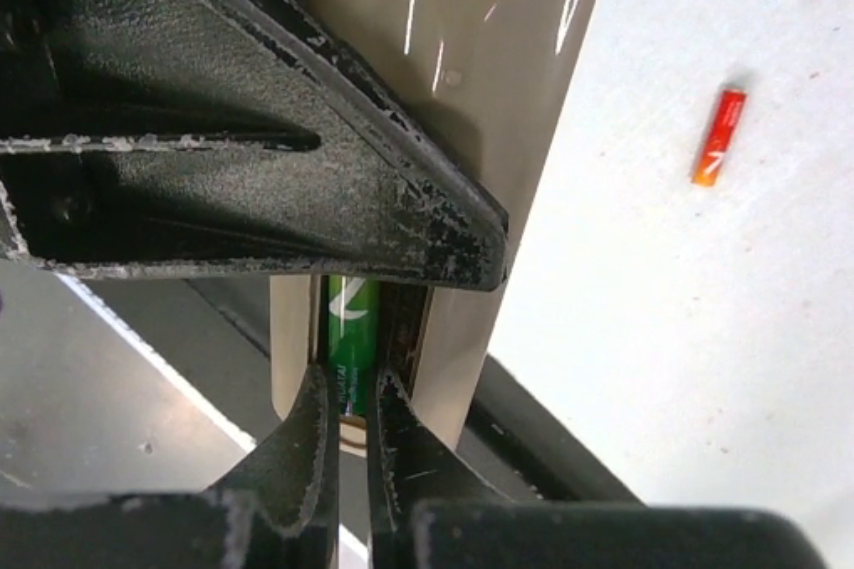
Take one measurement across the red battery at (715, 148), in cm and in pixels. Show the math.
Actual span ~ 4.4 cm
Opposite edges: (702, 186), (736, 89)
Span in the image = sqrt((736 - 702)**2 + (186 - 89)**2) = 103 px
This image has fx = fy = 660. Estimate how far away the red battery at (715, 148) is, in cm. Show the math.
Distance from the camera = focal length * actual span / span in the image = 660 * 4.4 / 103 = 28.2 cm
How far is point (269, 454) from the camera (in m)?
0.092
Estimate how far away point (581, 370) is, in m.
0.365
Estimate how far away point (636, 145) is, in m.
0.315
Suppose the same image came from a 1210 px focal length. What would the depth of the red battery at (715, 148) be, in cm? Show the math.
Distance from the camera = focal length * actual span / span in the image = 1210 * 4.4 / 103 = 51.7 cm
